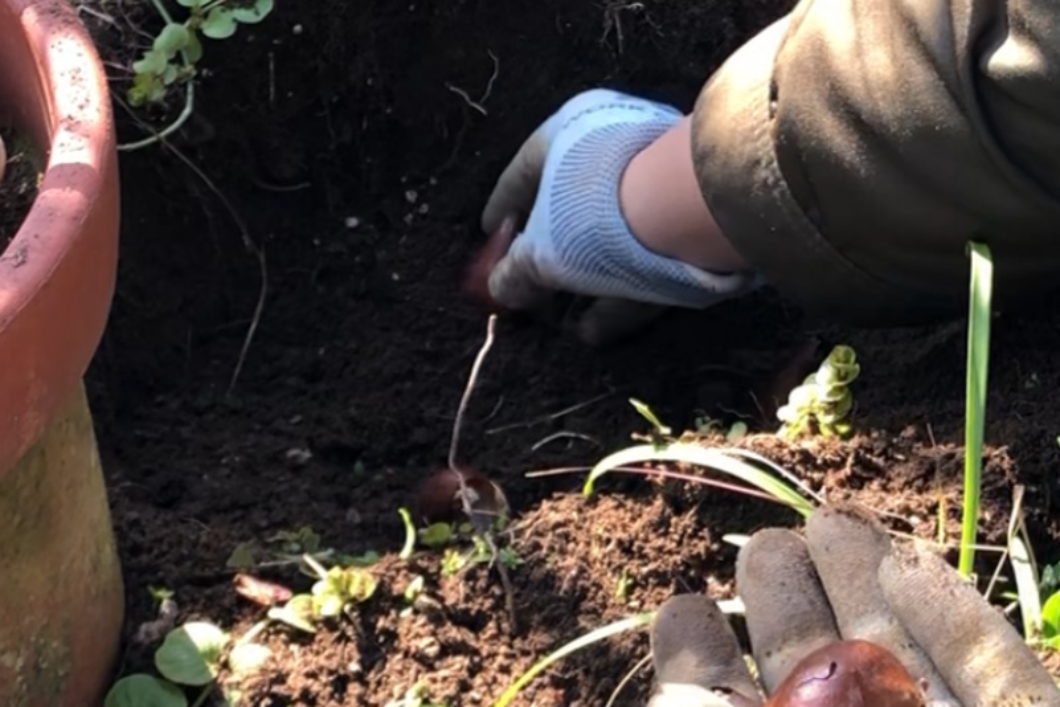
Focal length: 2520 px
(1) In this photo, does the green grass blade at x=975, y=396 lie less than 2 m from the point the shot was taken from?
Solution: yes
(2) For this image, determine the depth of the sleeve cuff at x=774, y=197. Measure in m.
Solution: 0.979 m
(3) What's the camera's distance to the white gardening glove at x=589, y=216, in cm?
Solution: 107.7 cm
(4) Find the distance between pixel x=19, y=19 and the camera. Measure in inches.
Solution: 32.6 in
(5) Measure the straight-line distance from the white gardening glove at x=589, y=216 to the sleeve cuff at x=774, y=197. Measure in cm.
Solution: 12.5 cm
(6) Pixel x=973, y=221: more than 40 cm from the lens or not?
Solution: yes
